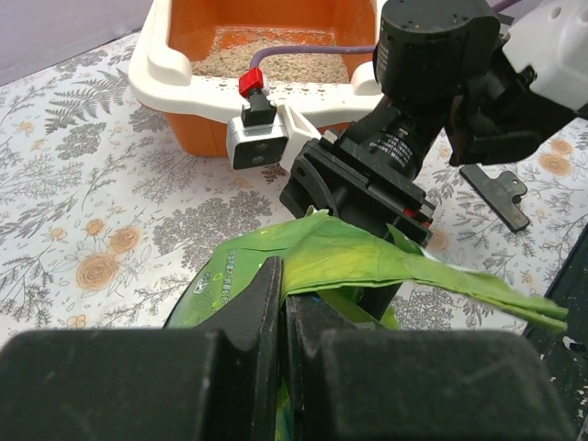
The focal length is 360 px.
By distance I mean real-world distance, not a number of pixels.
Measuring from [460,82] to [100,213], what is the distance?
369 millimetres

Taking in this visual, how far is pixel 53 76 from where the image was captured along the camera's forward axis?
532 mm

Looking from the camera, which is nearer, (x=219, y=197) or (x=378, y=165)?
(x=378, y=165)

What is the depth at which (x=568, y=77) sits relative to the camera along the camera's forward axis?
227 mm

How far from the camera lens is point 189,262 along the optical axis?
36.5cm

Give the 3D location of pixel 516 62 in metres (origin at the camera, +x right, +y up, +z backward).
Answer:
(0.157, 0.110, -0.242)

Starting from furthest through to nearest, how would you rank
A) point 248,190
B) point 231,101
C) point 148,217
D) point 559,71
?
point 248,190
point 148,217
point 231,101
point 559,71

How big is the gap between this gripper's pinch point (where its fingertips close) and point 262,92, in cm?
15.6

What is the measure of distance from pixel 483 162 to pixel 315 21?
45.3 cm

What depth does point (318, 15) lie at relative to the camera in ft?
1.978

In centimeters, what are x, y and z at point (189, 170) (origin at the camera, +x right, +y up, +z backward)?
(-11.7, 6.5, -43.6)

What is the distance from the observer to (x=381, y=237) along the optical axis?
0.758ft

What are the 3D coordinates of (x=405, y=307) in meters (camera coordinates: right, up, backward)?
(0.114, -0.080, -0.346)

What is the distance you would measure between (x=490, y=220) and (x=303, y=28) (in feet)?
1.451

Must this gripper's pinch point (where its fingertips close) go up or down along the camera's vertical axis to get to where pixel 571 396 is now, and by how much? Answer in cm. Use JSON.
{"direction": "down", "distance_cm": 13.1}

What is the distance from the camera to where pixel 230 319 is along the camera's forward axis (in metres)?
0.084

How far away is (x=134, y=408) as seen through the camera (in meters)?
0.030

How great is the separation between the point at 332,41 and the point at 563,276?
0.477m

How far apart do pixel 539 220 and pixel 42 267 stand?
1.777ft

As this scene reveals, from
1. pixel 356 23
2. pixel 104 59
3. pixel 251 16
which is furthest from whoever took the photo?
pixel 251 16

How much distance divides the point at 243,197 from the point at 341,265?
0.985ft

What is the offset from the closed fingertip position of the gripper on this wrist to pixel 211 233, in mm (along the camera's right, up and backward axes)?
(-79, 7, -236)

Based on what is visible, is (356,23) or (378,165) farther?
(356,23)

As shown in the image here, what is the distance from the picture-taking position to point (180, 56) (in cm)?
34.0

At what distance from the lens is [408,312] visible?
1.126ft

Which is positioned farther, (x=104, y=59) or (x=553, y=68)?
(x=104, y=59)

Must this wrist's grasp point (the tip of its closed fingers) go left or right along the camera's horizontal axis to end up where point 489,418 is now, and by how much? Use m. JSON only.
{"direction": "right", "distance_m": 0.018}
